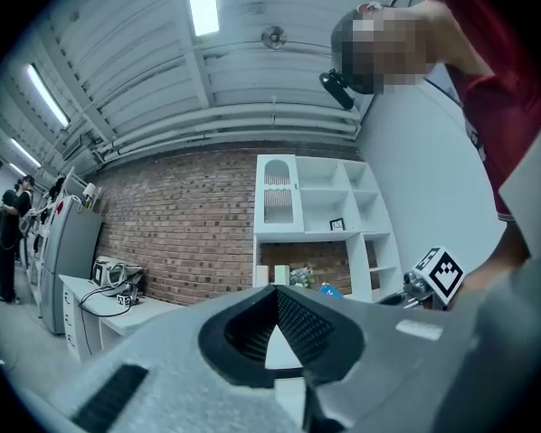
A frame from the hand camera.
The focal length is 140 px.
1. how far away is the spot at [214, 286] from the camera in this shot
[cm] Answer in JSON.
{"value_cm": 95.1}
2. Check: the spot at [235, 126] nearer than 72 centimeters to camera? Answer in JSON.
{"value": false}
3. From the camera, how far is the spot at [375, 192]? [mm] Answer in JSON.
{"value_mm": 938}
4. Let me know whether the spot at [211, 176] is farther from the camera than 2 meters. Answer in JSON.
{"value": false}
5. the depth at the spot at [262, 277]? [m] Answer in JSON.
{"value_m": 0.694}
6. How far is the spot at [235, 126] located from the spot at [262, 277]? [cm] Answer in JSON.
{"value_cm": 153.3}
